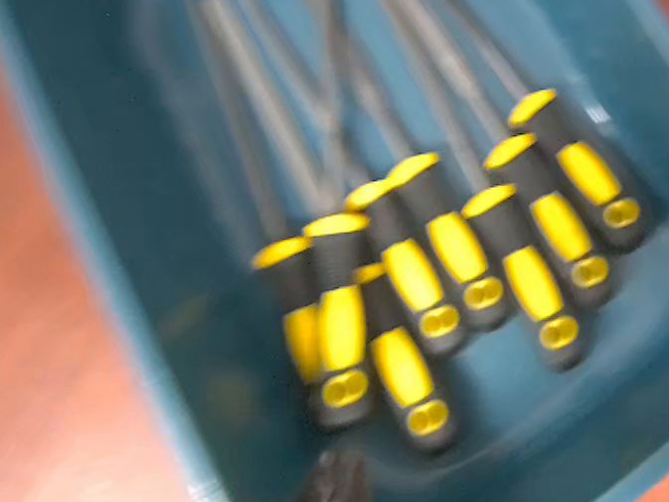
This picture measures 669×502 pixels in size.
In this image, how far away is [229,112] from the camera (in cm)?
26.3

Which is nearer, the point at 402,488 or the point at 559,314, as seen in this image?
the point at 559,314

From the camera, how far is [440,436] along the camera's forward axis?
230 millimetres

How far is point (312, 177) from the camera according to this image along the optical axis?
0.831 feet

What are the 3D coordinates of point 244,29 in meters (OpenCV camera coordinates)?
(-0.033, -0.078, 0.262)

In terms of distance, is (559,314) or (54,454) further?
(54,454)

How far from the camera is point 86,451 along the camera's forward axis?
274 millimetres

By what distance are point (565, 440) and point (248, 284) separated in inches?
4.67

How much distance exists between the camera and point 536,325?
0.749ft

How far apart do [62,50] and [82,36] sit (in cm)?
1.4

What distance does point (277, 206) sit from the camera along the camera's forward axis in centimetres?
25.7

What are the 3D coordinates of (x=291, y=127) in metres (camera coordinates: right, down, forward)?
(-0.014, -0.043, 0.256)

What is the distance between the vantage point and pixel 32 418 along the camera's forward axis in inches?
11.02

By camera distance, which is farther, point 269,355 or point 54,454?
point 54,454

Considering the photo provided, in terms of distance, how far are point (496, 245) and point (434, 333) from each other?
0.034 meters

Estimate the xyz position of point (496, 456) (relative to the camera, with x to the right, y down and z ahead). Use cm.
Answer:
(5.5, 6.3, 23.1)

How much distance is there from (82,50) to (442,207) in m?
0.133

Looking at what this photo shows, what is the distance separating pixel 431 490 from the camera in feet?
0.767

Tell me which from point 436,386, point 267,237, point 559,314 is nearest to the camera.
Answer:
point 559,314

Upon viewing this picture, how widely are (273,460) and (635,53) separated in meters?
0.157

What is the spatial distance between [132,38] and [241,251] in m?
0.087

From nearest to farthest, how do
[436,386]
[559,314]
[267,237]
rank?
[559,314] < [436,386] < [267,237]

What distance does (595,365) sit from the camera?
0.729 ft
